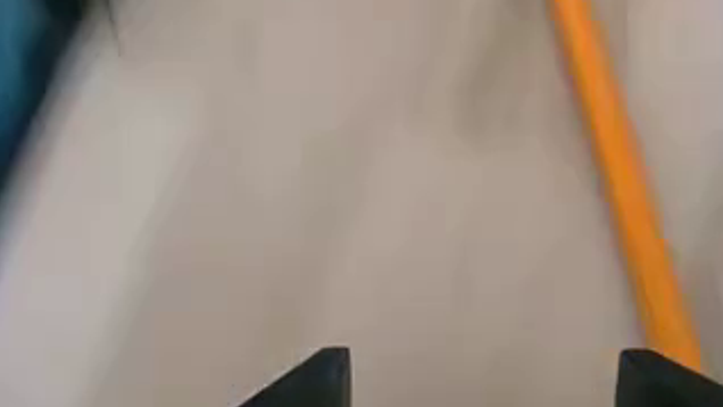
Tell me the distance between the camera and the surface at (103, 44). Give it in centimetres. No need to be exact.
20 centimetres

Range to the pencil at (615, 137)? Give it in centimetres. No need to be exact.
14 centimetres

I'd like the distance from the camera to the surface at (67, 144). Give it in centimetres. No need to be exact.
20 centimetres

